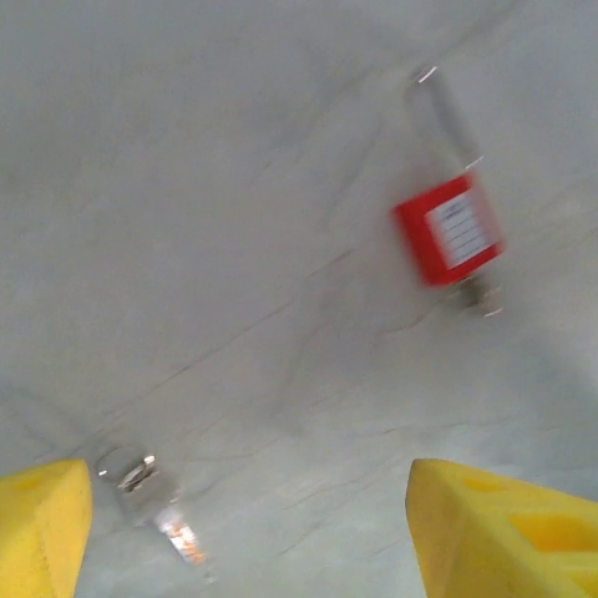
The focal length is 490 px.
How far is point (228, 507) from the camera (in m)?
0.219
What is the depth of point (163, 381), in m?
0.211
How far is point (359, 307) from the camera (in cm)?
24.4
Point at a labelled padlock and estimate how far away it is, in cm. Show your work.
Pixel: (447, 224)
Edges: (411, 78), (466, 302)
Size in the image = √((466 − 411)² + (302 − 78)²) = 231 px
Physical size ≈ 12.3 cm
Distance from the camera = focal length × physical size ÷ size in the image = 490 × 12.3 ÷ 231 = 26.1 cm
